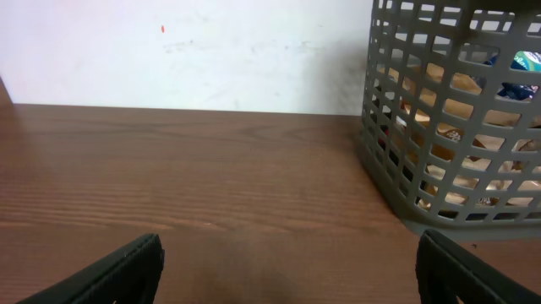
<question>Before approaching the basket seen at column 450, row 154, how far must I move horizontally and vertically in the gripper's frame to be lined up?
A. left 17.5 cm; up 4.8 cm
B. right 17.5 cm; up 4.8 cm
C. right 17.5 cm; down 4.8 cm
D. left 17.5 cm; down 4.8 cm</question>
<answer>C</answer>
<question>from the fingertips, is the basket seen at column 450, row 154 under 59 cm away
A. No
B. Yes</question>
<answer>B</answer>
